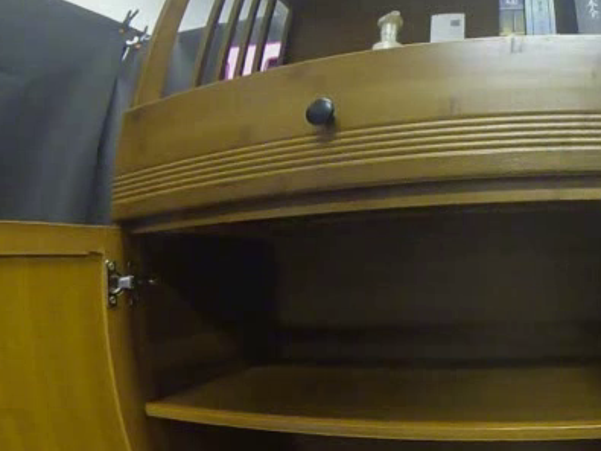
Distance of the shoe cabinet at pixel (390, 131) from the lens?
=> About 40.5 cm.
Estimate depth: point (560, 384).
=> About 45.2 cm.
Is the distance from the camera to point (181, 265) smaller than the distance from the camera to point (466, 17)?
=> Yes.
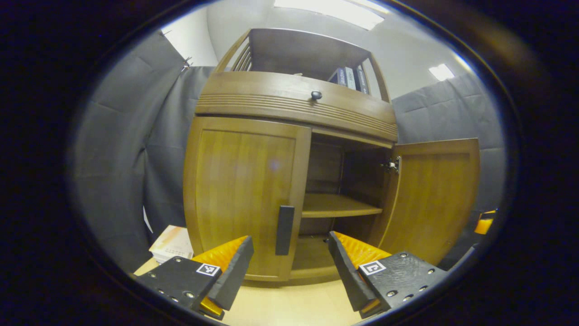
Distance of the round knob at pixel (316, 95) from the lens?
=> About 30.1 cm.
Estimate depth: the shelf at pixel (337, 206).
=> About 41.0 cm.
Is the distance from the camera to point (342, 148) smaller than the distance from the camera to the dark vertical handle at pixel (285, 229)?
=> No.
